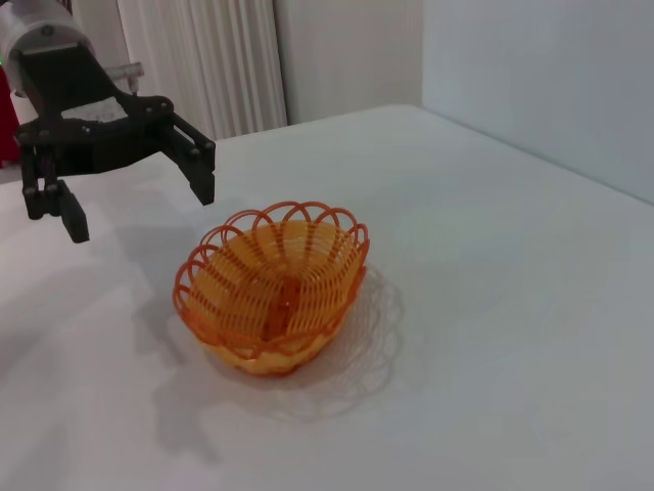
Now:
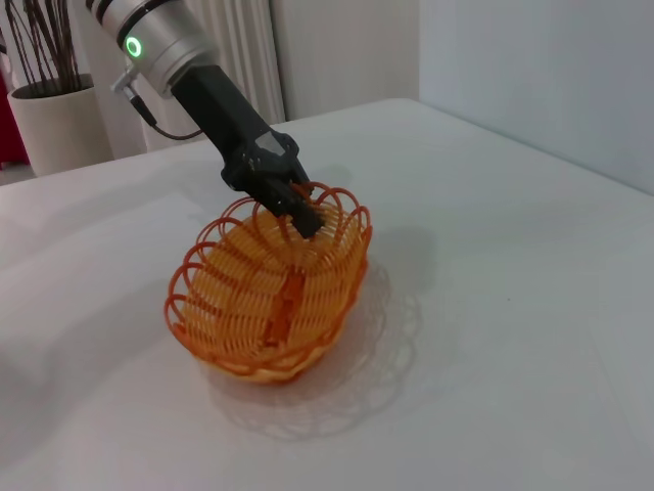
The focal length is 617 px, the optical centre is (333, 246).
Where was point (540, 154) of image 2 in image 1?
[537, 160]
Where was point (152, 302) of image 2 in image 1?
[156, 292]
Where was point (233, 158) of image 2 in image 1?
moved
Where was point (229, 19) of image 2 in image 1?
[233, 23]
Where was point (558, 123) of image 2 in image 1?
[555, 129]
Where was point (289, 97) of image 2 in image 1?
[291, 101]
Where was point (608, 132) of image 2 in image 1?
[604, 139]
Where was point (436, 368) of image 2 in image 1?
[432, 360]
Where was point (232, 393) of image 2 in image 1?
[234, 379]
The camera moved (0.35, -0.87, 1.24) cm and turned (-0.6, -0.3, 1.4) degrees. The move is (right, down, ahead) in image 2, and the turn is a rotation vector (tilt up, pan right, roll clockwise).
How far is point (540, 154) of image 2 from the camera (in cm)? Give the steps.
Match in image 1: (537, 160)
Lens distortion: small
Without the rotation = (537, 160) rotated by (0.6, 0.3, -1.4) degrees = (539, 148)
Shift in y = 148 − 154 = -6 px, too small to triangulate
Estimated depth ≈ 66.3 cm
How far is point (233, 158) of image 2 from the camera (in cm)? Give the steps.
Match in image 1: it moved, so can't triangulate
Estimated depth ≈ 43.0 cm
